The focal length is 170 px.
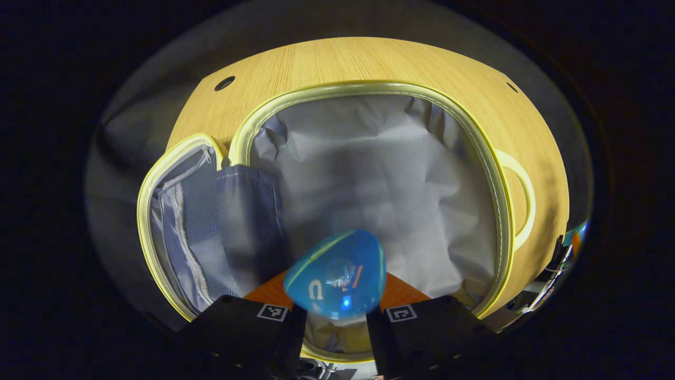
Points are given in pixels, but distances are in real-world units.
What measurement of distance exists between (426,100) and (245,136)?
0.624 feet

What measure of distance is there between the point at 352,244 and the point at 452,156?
0.172 m

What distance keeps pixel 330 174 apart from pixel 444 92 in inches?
10.39

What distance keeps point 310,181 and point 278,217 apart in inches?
2.22

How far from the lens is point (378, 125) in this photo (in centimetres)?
17.7

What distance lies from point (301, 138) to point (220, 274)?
0.680 ft

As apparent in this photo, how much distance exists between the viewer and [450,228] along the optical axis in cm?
16.0

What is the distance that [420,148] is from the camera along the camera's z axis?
0.183m

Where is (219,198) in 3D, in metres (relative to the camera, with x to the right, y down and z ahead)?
(-0.103, 0.005, 0.122)

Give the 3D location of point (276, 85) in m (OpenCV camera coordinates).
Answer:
(-0.103, -0.210, 0.220)

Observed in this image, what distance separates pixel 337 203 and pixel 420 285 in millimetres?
145

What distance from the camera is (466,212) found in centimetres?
15.5

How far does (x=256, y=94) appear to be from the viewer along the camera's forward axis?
21.9 centimetres

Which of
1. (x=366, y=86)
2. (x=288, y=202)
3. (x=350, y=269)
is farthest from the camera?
(x=288, y=202)

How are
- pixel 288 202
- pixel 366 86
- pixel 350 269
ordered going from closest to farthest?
pixel 350 269 < pixel 366 86 < pixel 288 202

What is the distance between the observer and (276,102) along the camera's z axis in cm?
13.3

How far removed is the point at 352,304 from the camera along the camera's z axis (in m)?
0.077

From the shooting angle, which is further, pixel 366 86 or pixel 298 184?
pixel 298 184

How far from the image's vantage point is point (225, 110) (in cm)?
21.7

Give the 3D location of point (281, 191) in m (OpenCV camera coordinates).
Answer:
(-0.062, -0.002, 0.181)

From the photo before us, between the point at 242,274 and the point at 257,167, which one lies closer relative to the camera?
the point at 242,274

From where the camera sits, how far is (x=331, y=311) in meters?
0.075

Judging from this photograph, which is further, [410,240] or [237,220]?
[410,240]
